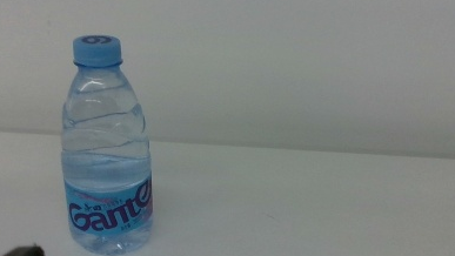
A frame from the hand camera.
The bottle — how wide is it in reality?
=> 6 centimeters.
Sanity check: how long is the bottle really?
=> 17 centimeters.
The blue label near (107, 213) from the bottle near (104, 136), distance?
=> 6 centimeters.
